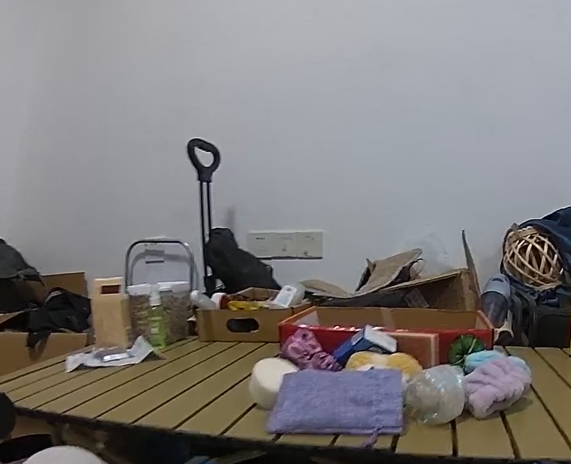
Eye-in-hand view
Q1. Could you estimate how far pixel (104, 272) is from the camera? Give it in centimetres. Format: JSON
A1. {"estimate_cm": 181}

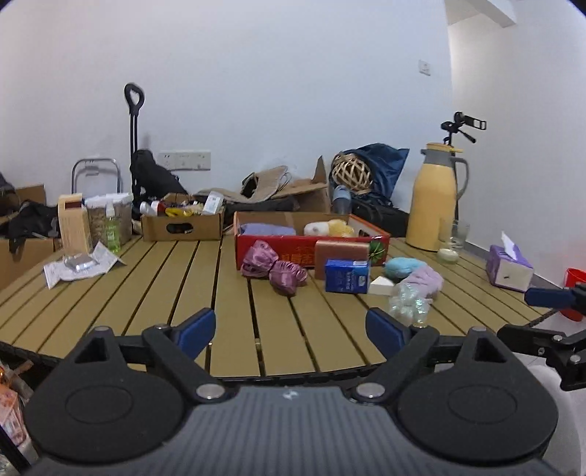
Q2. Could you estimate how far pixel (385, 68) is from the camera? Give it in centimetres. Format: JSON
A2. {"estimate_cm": 121}

